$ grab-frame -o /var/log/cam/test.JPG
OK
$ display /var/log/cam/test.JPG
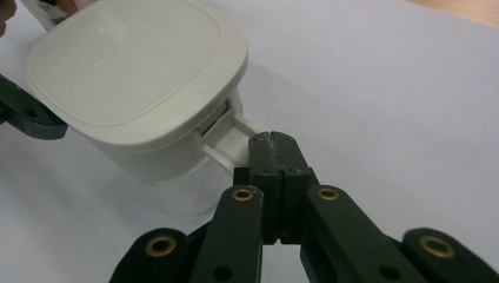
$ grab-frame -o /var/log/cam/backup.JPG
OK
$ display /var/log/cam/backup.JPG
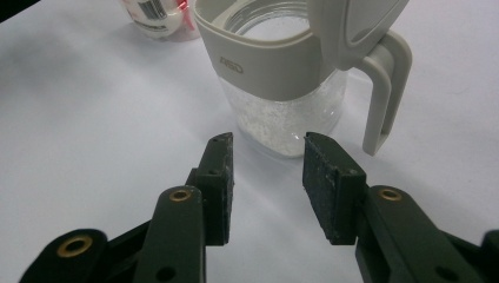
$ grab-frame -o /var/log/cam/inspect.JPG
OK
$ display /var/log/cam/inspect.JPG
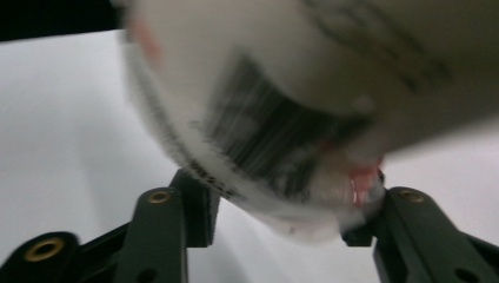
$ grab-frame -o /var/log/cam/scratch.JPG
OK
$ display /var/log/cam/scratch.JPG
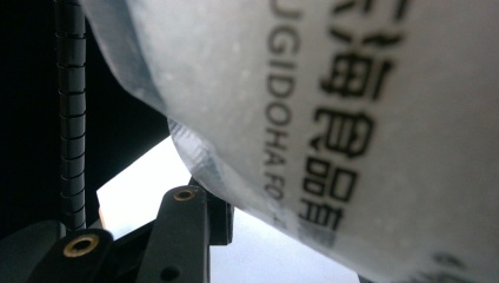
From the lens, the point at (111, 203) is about 0.367 m away.
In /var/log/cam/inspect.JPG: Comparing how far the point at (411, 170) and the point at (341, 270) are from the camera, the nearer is the point at (341, 270).
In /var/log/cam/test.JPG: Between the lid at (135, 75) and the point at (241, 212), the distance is 0.070 m.
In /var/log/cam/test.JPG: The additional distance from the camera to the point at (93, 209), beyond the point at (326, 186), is 0.110 m.
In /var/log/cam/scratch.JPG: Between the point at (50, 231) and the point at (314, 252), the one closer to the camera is the point at (314, 252).
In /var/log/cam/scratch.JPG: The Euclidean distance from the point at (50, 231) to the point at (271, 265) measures 0.220 m.
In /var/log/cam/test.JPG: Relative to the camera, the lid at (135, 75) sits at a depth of 0.100 m.
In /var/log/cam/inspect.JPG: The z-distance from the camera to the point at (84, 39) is 0.334 m.
